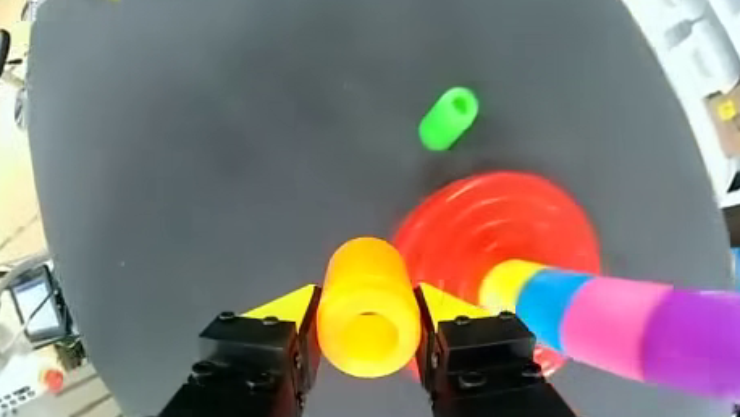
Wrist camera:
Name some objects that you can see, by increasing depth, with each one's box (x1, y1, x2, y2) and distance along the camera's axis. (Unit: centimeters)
1. green plastic cylinder: [418, 87, 478, 150], 20.4 cm
2. red plate: [393, 171, 601, 375], 21.2 cm

